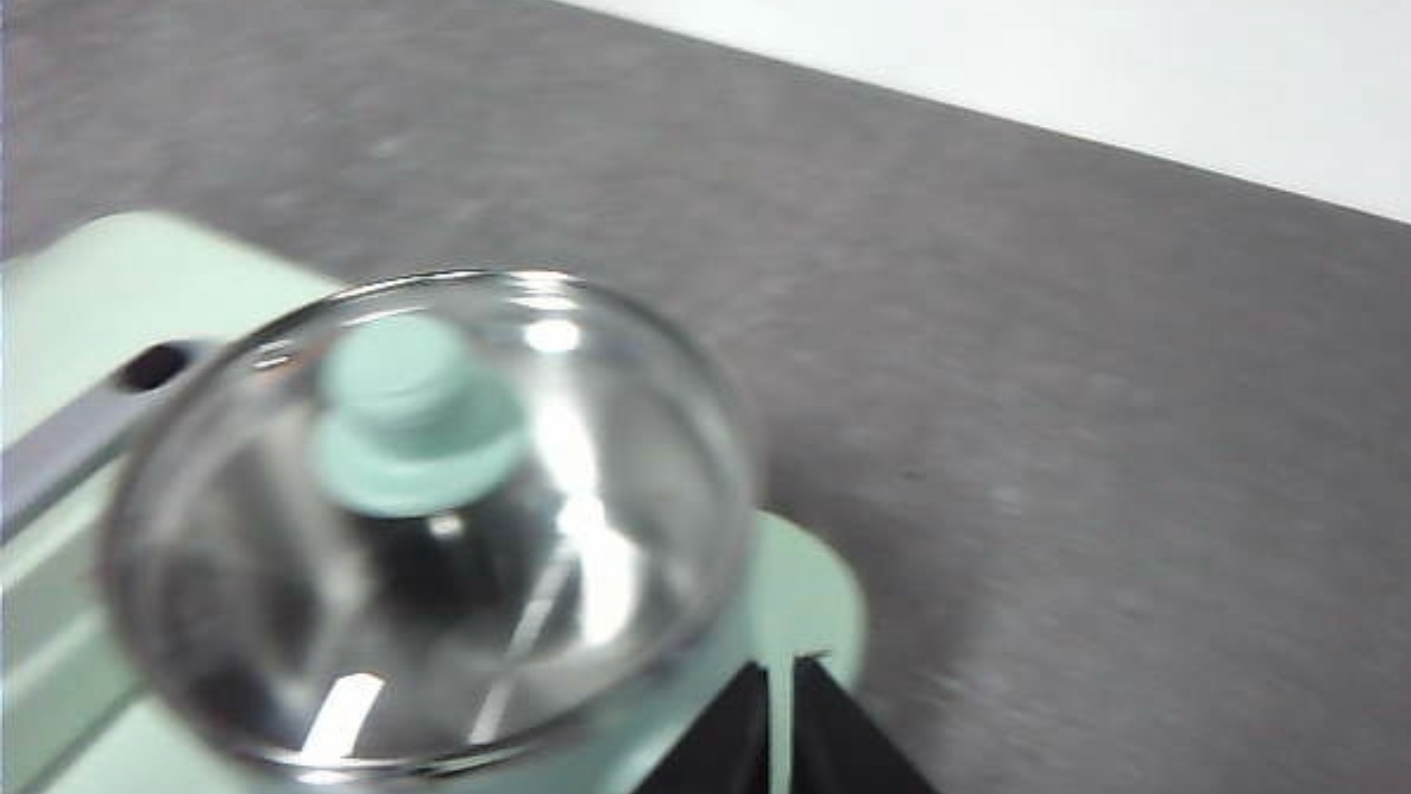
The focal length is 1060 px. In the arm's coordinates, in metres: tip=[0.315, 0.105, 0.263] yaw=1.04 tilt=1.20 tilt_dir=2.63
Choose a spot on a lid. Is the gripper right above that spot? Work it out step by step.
Lid: pixel (443, 504)
Going straight down, the gripper lands: below the picture
Gap right in the picture ≈ -0.079 m
Gap up in the picture ≈ 0.096 m
Picture right, in the arm's axes = (cos(yaw), sin(yaw)) = (cos(1.04), sin(1.04)) = (0.506, 0.862)
Picture up, in the arm's axes = (-sin(yaw), cos(yaw)) = (-0.862, 0.506)
Move = gap right * picture right + gap up * picture up = -0.079 * (0.506, 0.862) + 0.096 * (-0.862, 0.506) = (-0.123, -0.020) m
New position = tip + move = (0.315, 0.105) + (-0.123, -0.020) = (0.192, 0.085) m
Distance to move = sqrt((-0.123)^2 + (-0.020)^2) = 0.125 m
Lined up (within 0.02 m)? 0.125 >= 0.02, so no
